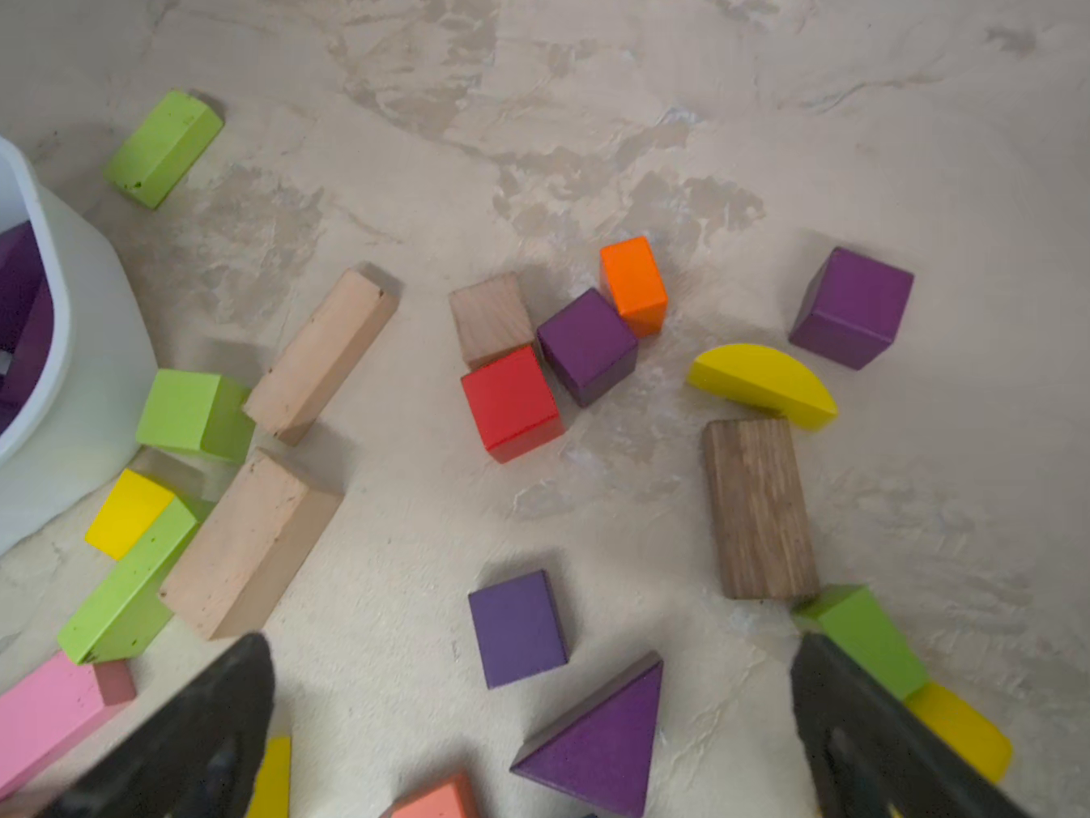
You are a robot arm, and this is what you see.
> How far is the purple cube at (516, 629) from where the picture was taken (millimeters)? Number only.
195
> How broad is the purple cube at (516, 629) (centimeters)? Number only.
3.0
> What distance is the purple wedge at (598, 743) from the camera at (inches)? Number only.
6.7
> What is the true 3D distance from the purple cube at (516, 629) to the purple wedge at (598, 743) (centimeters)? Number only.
4.3
